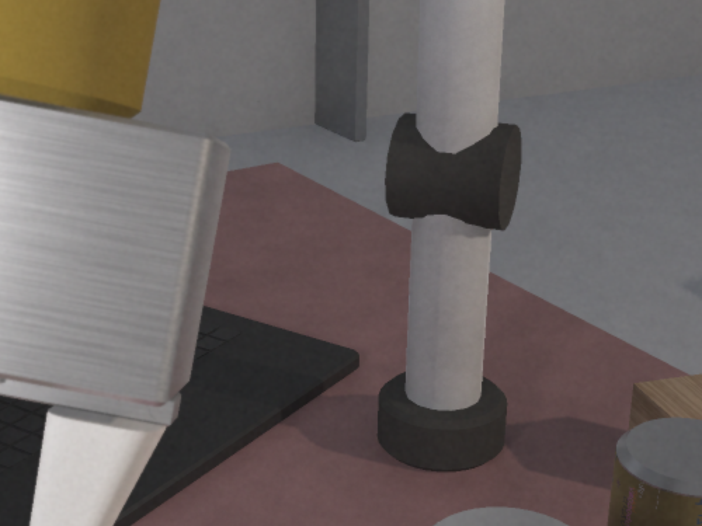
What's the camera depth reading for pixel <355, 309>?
Approximately 103.3 cm.
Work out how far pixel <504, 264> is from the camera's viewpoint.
Approximately 297.2 cm.
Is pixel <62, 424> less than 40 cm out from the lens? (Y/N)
Y.
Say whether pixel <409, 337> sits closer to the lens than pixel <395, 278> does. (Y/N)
Y.
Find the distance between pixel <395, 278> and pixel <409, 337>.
Approximately 27.9 cm.
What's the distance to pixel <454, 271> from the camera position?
Approximately 77.7 cm.
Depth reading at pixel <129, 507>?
Approximately 74.7 cm.
